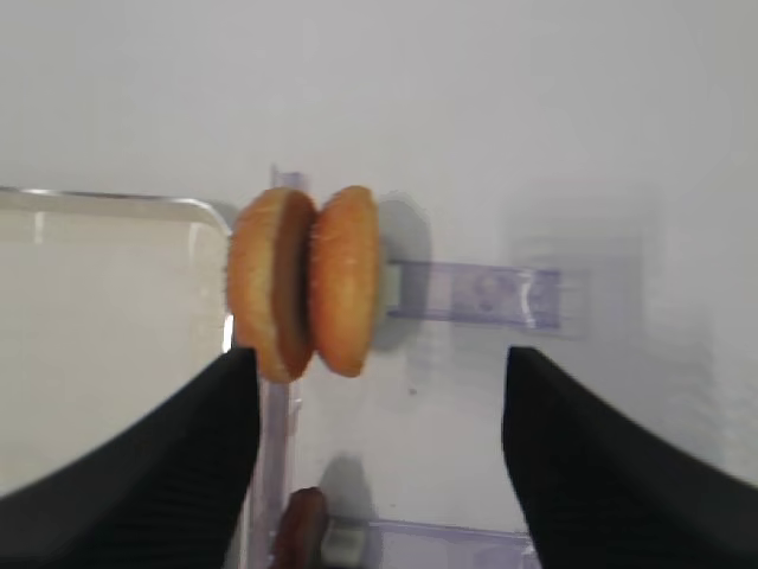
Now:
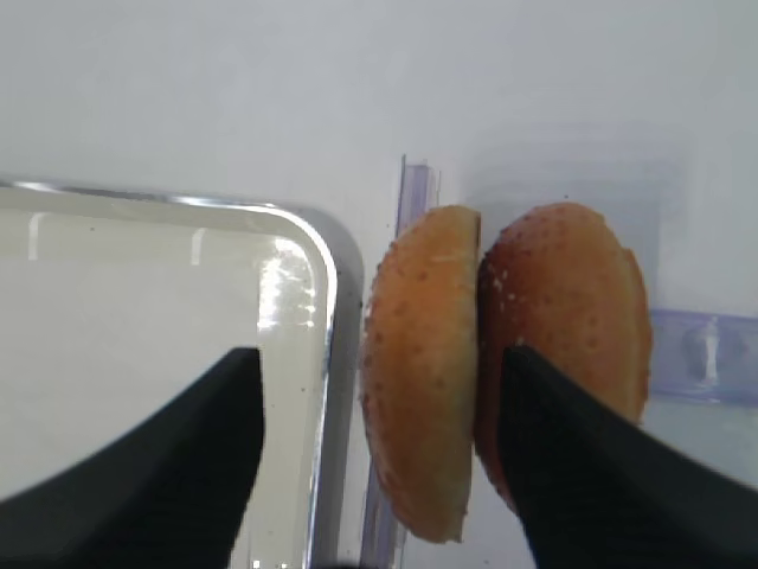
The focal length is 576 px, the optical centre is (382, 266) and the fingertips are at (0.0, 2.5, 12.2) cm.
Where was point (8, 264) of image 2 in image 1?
[11, 247]
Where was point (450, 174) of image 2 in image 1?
[315, 178]
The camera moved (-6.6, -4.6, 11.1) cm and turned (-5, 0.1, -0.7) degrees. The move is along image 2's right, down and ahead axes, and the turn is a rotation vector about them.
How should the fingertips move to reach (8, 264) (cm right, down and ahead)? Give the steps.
Match in image 1: (11, 247)
Lens distortion: small
Without the rotation = (11, 247) rotated by (5, -0.1, 0.7) degrees = (8, 192)
Shift in y = 192 − 264 = -72 px
Pixels from centre = 192 − 266 = -74 px
Depth = (focal length × move down − pixels from centre × move ahead) / shift = (576 × (-4.6) − (-74) × 11.1) / (-72) = (-2649.6 − (-821.4)) / (-72) = -1828.2 / (-72) = 25.4 cm
Right of the camera ≈ -16.3 cm
Down from the camera ≈ 0.0 cm
From the fingertips = (right, down, depth) − fingertips = (-16.3, 0.0, 25.4) − (0.0, 2.5, 12.2) = (-16.3, -2.5, 13.2) cm
Would the fingertips close on that exact spot? no
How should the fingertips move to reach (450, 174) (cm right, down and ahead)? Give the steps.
Match in image 1: (315, 178)
Lens distortion: small
Without the rotation = (315, 178) rotated by (5, -0.1, 0.7) degrees = (314, 125)
Shift in x = 314 − 450 = -136 px
Pixels from centre = 314 − 382 = -68 px
Depth = (focal length × move right − pixels from centre × move ahead) / shift = (576 × (-6.6) − (-68) × 11.1) / (-136) = (-3801.6 − (-754.8)) / (-136) = -3046.8 / (-136) = 22.4 cm
Right of the camera = (x − centre x) × depth / focal length = (450 − 382) × 22.4 / 576 = 2.6 cm
Down from the camera = (y − centre y) × depth / focal length = (174 − 266) × 22.4 / 576 = -3.6 cm
From the fingertips = (right, down, depth) − fingertips = (2.6, -3.6, 22.4) − (0.0, 2.5, 12.2) = (2.6, -6.1, 10.2) cm
Would the fingertips close on that exact spot? no
